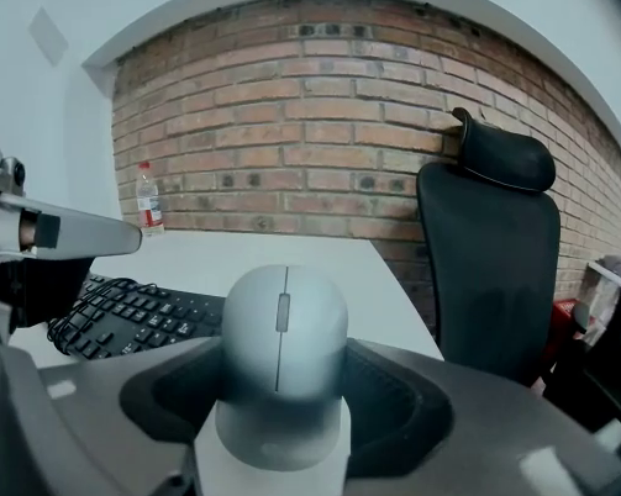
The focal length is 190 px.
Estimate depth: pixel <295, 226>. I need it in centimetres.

It's 49.7 centimetres away.

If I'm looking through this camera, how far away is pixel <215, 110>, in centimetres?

It's roughly 39.8 centimetres from the lens.

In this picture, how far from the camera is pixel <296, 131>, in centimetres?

Somewhere near 41.5 centimetres.

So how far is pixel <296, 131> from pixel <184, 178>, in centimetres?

35.1 centimetres

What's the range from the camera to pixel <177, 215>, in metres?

0.503 metres from the camera.

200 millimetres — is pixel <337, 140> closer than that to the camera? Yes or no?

no

